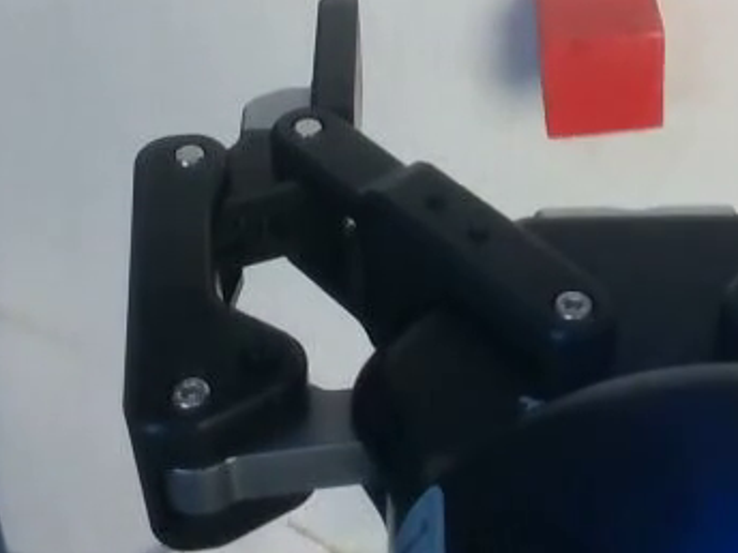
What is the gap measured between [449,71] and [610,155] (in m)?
0.092

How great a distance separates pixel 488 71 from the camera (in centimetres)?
58.7

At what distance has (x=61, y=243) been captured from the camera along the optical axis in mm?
668

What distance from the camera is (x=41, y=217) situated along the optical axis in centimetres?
65.7

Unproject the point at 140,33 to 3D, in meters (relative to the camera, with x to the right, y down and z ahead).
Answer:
(-0.101, -0.108, 0.579)

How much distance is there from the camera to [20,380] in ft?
2.427

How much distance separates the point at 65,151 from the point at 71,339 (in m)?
0.131

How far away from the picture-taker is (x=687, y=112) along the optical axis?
0.599 metres

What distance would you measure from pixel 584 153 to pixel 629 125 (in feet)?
0.242

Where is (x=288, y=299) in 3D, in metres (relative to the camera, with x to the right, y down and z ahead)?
(-0.042, 0.012, 0.691)

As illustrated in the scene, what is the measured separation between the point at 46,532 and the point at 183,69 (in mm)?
372

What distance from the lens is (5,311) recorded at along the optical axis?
0.703 metres

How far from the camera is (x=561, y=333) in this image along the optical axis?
133 mm

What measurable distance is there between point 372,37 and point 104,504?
1.249 feet

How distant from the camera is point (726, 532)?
0.106 meters

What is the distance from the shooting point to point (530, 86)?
0.592 m

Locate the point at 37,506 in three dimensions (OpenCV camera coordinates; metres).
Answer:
(-0.202, 0.140, 0.821)
